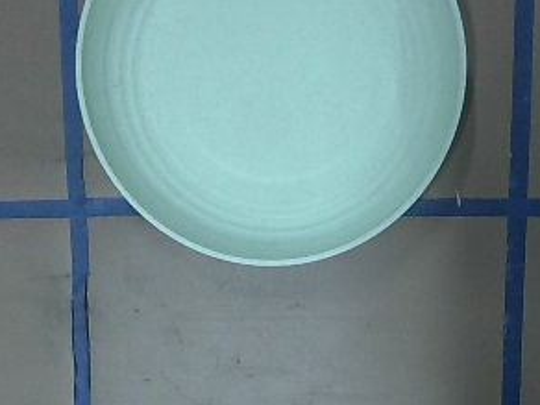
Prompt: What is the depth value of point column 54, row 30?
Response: Roughly 485 mm.

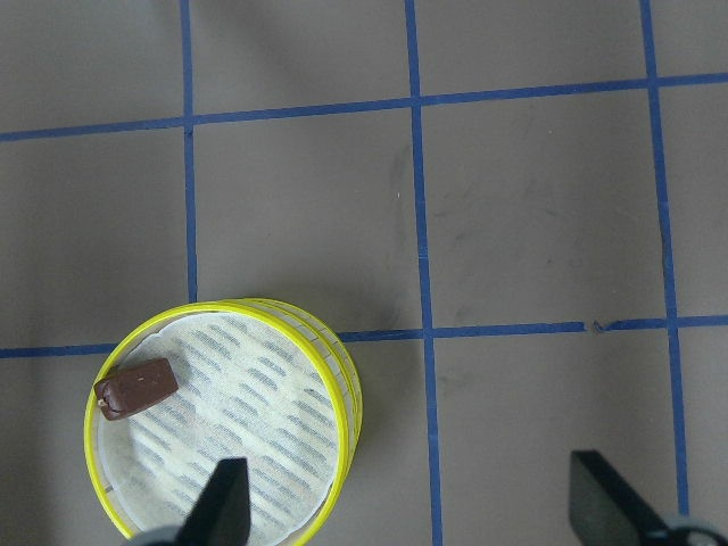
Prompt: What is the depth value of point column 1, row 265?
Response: Roughly 578 mm.

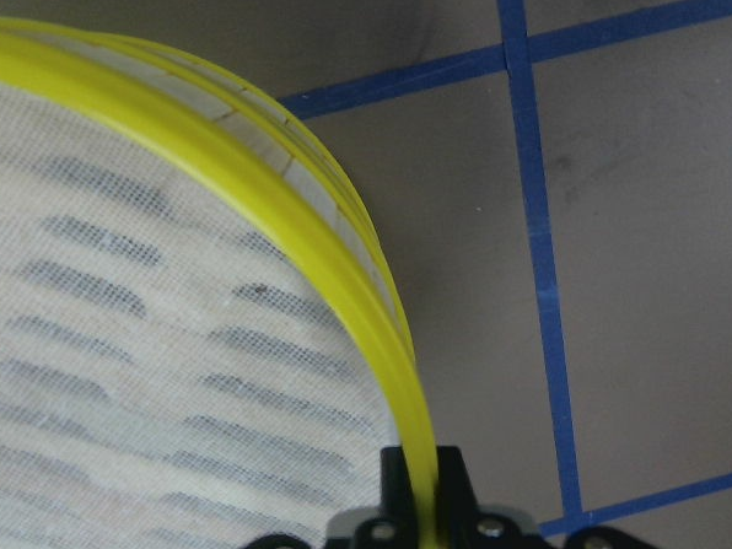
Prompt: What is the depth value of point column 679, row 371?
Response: Roughly 273 mm.

